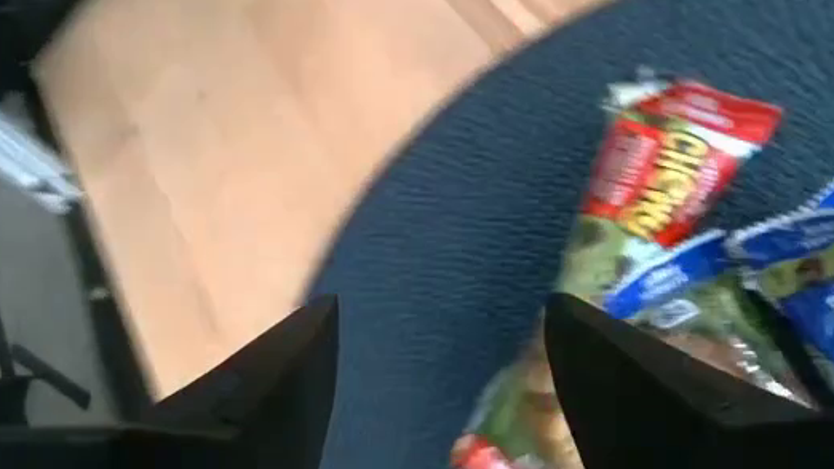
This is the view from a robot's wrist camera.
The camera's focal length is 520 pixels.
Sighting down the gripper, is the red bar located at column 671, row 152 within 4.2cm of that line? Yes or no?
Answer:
No
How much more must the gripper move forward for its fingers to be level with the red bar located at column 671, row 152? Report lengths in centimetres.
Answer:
I'd say 4.6cm.
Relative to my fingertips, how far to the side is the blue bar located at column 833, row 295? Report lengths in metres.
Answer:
It's 0.095m to the right.
